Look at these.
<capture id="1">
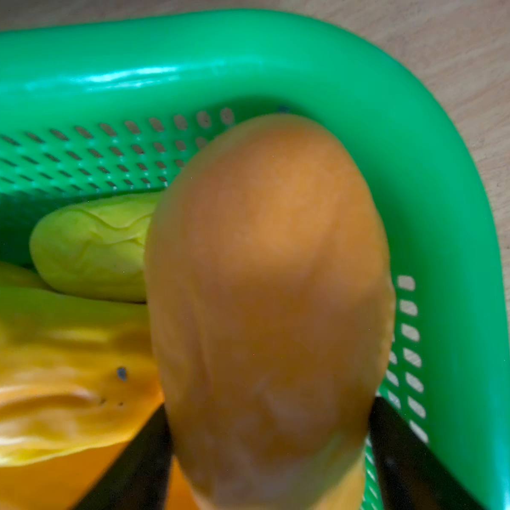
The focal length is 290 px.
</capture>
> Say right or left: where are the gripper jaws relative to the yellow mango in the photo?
Right
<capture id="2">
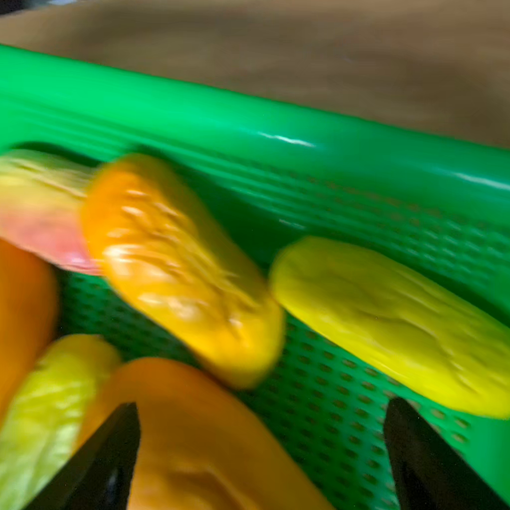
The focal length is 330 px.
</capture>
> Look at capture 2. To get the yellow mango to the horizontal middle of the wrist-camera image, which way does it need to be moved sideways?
Left
